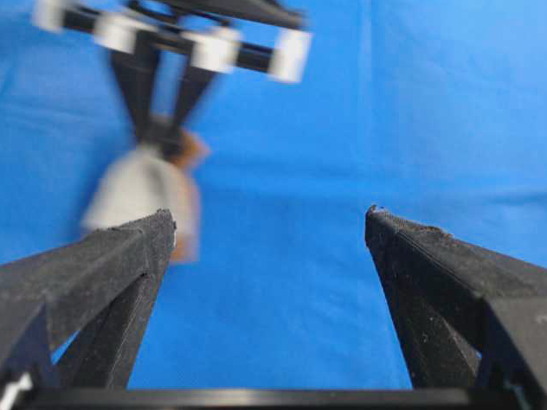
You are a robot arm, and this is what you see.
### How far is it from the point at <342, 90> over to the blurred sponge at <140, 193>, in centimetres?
18.7 cm

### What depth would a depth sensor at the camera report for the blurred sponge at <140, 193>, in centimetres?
31.4 cm

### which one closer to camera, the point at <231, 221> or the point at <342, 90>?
the point at <231, 221>

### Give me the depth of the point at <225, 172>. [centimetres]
36.8 cm

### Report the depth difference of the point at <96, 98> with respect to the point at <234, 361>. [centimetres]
8.2 cm

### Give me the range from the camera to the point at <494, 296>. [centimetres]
9.5 cm

